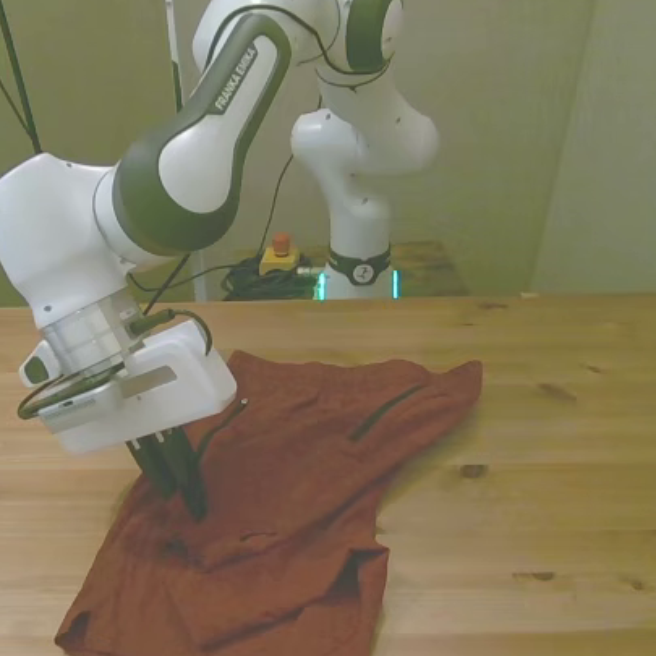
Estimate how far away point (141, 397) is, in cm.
55.4
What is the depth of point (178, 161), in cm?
48.3
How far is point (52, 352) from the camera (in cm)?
54.5
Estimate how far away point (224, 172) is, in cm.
50.6
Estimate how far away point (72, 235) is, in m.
0.520
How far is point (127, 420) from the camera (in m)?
0.571
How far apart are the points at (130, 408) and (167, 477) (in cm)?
8.0
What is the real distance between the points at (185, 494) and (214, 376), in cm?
13.0
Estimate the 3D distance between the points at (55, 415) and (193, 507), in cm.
15.8
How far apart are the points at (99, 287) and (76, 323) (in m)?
0.035
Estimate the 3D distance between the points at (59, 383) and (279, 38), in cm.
37.4
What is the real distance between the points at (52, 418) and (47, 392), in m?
0.033
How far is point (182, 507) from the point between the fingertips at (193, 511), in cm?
1.2
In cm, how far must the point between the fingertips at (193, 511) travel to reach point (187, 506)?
1.8
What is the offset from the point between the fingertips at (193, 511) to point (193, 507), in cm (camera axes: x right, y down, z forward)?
0.2, -0.8, -1.8
